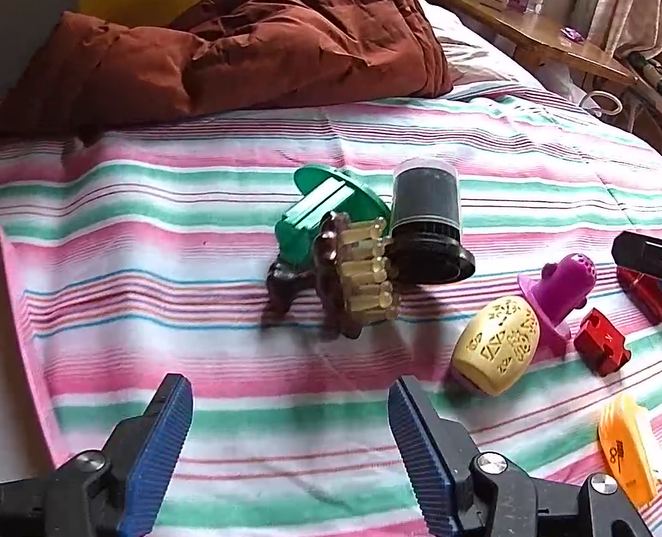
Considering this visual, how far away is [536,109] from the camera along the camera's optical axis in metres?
0.476

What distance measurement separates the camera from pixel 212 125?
33.0 cm

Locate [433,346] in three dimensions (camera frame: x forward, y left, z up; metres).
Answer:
(0.227, -0.059, -0.045)

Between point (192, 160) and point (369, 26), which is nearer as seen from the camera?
point (192, 160)

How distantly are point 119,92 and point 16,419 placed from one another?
25.9cm

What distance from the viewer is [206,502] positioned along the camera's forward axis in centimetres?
14.8

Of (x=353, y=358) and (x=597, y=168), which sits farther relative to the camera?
(x=597, y=168)

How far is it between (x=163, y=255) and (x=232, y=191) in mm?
77

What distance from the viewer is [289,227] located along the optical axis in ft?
0.740

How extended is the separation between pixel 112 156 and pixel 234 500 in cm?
25.6

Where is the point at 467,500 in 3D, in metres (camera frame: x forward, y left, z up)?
(0.068, -0.028, -0.045)

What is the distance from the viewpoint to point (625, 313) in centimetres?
27.4

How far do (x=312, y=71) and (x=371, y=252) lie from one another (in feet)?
0.750

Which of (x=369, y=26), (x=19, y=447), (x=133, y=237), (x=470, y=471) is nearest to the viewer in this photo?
(x=470, y=471)

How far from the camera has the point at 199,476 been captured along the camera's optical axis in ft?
0.508

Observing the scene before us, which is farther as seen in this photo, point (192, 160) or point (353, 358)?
point (192, 160)

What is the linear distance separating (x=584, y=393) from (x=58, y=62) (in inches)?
17.88

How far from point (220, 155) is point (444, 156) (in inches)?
7.72

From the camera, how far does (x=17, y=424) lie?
0.477ft

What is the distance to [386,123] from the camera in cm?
37.5

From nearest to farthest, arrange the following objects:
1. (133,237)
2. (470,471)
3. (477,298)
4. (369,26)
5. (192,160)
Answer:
(470,471)
(133,237)
(477,298)
(192,160)
(369,26)

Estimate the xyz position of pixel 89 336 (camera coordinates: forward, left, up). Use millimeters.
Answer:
(185, 127, -36)

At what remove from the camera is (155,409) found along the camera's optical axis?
0.092 meters
